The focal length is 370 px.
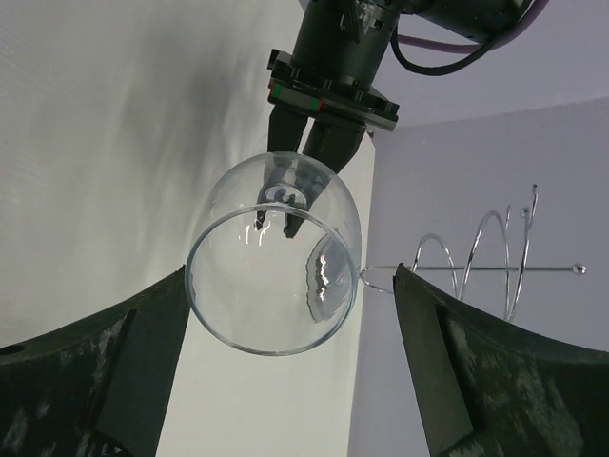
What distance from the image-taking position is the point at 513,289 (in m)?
0.609

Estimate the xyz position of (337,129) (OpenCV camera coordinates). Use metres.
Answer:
(0.018, -0.061, 0.224)

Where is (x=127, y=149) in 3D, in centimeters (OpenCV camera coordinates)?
(-11.9, -5.4, 24.5)

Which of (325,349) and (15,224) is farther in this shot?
(325,349)

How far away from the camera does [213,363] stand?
0.318 m

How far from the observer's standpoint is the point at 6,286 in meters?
0.182

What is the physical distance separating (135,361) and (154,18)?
25.8cm

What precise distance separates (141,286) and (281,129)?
0.141 meters

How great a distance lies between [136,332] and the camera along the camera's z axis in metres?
0.102

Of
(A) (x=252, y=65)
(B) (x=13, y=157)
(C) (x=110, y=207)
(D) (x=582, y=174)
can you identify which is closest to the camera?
(B) (x=13, y=157)

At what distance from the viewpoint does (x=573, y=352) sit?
6.7 cm

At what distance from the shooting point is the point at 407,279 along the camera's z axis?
0.434 ft

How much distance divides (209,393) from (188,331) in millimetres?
62

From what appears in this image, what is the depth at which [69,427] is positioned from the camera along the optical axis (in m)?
0.073

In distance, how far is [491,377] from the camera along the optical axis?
0.072m

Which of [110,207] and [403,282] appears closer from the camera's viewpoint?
[403,282]

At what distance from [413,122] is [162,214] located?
629 millimetres
